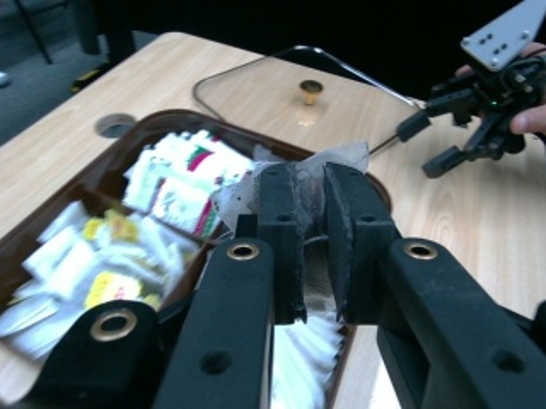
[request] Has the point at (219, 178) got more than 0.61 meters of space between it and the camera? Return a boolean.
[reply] false
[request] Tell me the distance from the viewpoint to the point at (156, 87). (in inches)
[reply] 20.2
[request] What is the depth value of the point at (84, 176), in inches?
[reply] 12.5
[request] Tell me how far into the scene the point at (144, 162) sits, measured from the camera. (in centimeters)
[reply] 35.7
